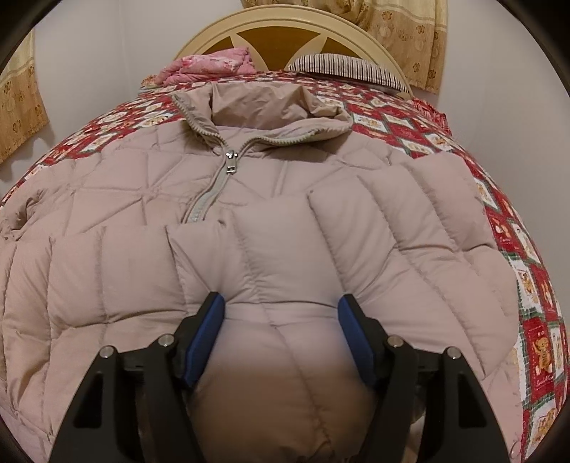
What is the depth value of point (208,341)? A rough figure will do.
9 cm

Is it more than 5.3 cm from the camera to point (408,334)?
yes

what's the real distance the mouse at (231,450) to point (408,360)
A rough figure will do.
not visible

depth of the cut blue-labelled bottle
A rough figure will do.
not in view

